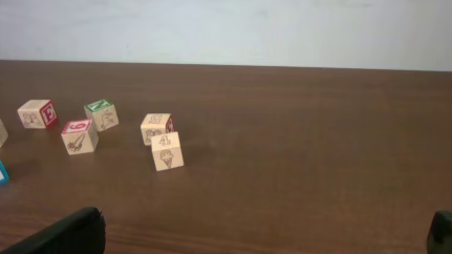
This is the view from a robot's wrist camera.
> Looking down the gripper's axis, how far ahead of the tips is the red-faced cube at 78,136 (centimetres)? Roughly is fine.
28 centimetres.
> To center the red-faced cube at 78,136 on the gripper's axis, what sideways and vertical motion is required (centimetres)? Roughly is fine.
Left 23 centimetres and down 14 centimetres.
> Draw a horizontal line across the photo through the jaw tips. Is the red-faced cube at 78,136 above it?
Yes.
